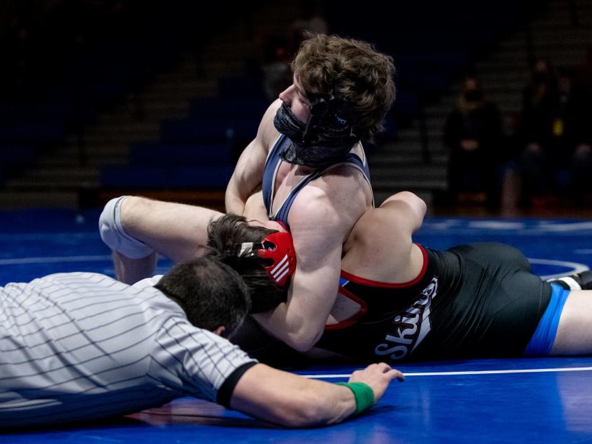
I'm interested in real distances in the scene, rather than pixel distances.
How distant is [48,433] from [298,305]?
885 millimetres

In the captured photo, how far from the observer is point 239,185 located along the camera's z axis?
395 cm

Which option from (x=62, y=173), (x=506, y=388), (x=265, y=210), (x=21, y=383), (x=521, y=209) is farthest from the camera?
(x=62, y=173)

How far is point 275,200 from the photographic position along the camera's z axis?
3.49m

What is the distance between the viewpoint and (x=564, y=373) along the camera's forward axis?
3282mm

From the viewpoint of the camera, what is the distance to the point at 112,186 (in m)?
12.7

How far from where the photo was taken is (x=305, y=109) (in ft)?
10.6

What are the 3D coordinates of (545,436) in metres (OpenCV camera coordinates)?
(0.59, 0.51, 2.49)

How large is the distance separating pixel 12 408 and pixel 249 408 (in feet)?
1.84

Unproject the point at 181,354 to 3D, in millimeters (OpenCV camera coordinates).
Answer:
(-264, 306, 2424)

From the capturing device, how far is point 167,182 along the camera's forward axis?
40.7ft

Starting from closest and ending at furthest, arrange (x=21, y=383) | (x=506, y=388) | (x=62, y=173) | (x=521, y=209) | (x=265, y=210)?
(x=21, y=383)
(x=506, y=388)
(x=265, y=210)
(x=521, y=209)
(x=62, y=173)

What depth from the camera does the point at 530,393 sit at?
2.99 metres

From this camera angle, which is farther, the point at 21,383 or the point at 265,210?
the point at 265,210

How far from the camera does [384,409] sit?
2807 millimetres

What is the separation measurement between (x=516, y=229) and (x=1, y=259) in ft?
13.3

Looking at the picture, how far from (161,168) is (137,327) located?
33.6 feet

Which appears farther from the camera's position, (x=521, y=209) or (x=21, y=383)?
(x=521, y=209)

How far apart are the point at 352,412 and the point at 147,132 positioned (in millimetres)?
11746

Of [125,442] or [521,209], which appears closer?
[125,442]

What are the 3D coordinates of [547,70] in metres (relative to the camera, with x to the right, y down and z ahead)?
(2.62, -1.58, 10.94)

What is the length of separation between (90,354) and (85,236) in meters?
6.06

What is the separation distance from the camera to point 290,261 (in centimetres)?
312
